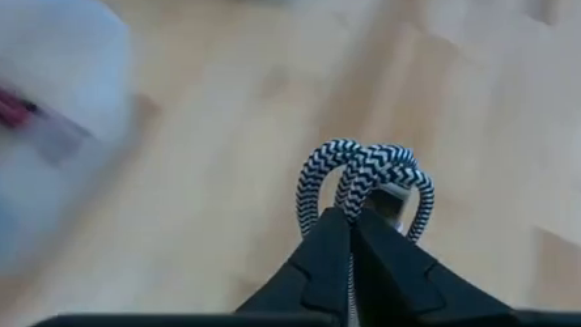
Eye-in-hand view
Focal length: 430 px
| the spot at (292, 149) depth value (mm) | 293 |
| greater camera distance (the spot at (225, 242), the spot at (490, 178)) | spot at (490, 178) |
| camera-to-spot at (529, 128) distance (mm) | 331 |
